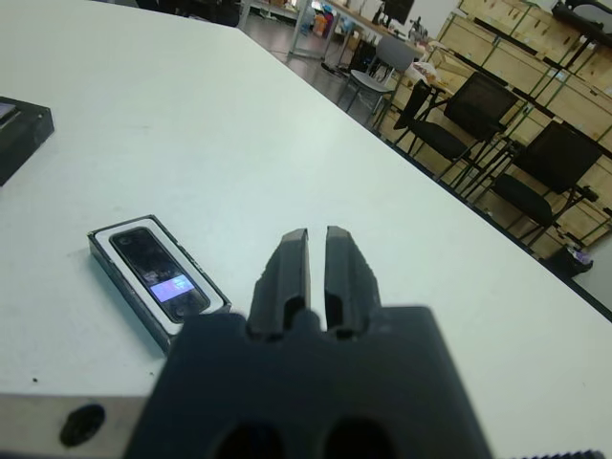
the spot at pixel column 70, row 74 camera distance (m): 0.36
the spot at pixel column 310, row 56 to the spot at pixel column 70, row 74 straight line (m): 4.10
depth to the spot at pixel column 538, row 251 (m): 2.24
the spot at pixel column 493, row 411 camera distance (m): 0.27
